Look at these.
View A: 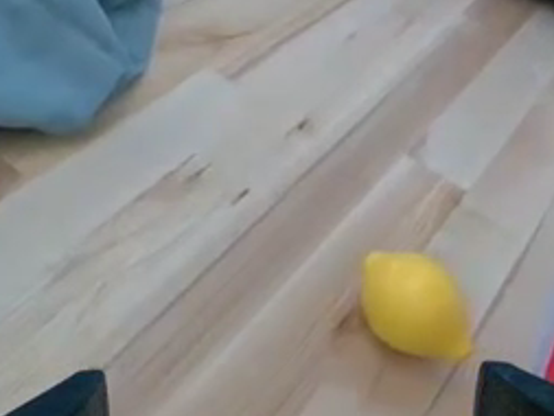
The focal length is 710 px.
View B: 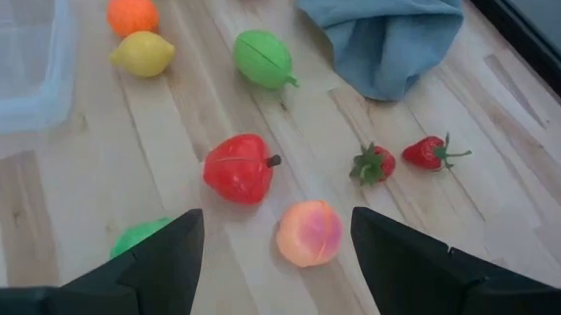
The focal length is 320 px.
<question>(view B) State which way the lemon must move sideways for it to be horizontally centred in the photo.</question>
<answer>right</answer>
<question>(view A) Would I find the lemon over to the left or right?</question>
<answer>right</answer>
